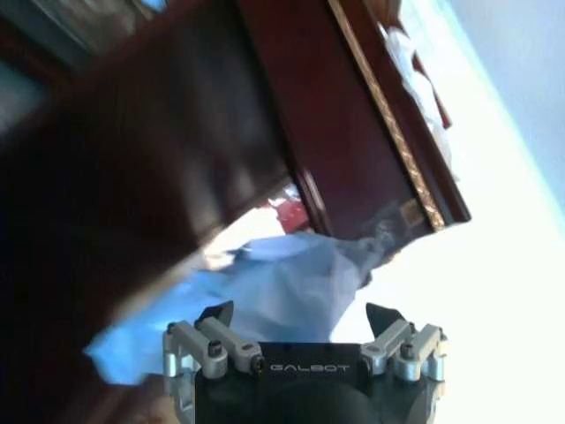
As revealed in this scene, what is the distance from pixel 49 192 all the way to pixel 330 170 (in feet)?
1.449

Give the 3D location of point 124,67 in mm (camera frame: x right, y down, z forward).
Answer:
(-251, -171, 444)

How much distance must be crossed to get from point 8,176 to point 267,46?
43.5cm

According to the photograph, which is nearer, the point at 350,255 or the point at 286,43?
the point at 350,255

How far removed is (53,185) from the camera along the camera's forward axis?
0.452 metres

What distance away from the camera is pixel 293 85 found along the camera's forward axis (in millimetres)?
434

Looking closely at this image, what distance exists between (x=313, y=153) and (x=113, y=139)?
317mm

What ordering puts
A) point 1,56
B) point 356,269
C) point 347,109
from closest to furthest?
point 356,269, point 347,109, point 1,56

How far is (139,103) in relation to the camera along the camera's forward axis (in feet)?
1.467

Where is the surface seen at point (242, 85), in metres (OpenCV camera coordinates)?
(-0.072, -0.158, 0.468)

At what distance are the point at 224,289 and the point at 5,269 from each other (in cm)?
35.3

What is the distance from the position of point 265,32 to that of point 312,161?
0.553ft

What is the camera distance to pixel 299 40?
0.439m

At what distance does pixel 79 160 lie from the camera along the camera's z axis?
1.487ft

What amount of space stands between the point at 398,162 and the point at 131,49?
1.394 feet

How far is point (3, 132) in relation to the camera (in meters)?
0.452

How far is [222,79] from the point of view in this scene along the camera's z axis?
46.1 cm

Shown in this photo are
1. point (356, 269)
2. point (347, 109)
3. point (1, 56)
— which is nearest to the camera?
point (356, 269)

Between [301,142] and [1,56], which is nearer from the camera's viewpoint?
[301,142]

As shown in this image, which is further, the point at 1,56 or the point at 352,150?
the point at 1,56

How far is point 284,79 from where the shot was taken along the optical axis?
17.14 inches

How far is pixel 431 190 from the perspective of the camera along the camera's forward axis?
0.388 metres

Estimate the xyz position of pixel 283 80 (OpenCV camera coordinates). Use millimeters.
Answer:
(-4, -152, 436)
